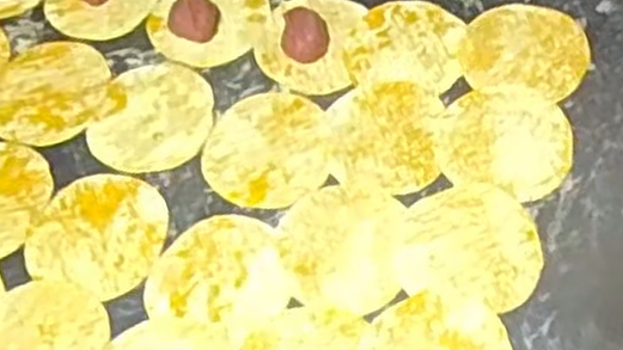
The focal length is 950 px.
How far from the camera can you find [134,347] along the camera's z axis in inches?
21.18

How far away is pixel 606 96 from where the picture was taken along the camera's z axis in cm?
59.2

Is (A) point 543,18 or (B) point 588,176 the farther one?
(A) point 543,18

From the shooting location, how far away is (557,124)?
1.911 feet

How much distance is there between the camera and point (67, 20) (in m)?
0.671

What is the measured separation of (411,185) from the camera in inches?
22.59

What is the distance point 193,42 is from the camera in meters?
0.648

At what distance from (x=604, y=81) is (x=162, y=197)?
28.9cm

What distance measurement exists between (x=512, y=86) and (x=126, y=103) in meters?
0.252

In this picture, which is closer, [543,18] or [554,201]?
[554,201]

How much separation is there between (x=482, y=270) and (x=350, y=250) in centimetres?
7.7

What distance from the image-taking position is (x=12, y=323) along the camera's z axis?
55.6cm

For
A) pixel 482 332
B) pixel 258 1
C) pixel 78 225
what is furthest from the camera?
pixel 258 1

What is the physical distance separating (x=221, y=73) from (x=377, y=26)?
11.0cm

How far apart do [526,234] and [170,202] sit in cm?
21.6

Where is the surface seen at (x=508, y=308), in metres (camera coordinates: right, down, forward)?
(0.110, 0.074, 0.525)

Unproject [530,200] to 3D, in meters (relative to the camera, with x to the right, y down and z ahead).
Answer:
(0.130, 0.015, 0.559)

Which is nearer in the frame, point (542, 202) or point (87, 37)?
point (542, 202)

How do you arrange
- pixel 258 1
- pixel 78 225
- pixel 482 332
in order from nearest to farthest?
pixel 482 332, pixel 78 225, pixel 258 1

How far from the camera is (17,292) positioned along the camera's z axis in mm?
565

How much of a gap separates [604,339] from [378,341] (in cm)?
12.2

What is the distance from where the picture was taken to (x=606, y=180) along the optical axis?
22.09 inches

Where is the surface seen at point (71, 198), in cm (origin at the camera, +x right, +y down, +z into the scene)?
(-14.8, 1.5, 59.4)
